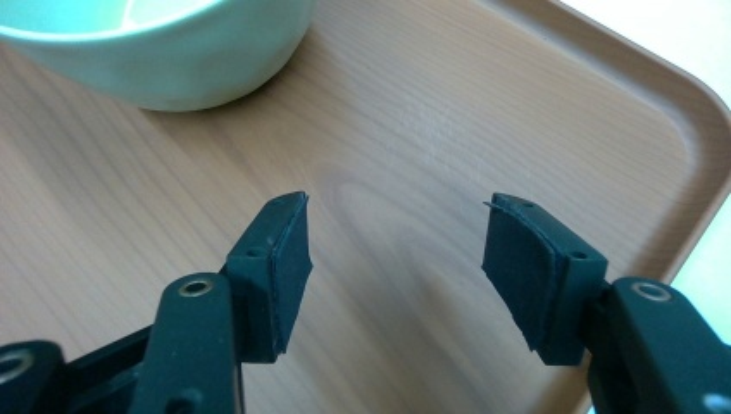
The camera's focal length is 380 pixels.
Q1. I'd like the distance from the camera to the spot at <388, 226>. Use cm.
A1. 13.9 cm.

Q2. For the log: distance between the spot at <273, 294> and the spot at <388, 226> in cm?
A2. 7.3 cm.

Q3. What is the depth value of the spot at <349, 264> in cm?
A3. 13.4 cm.

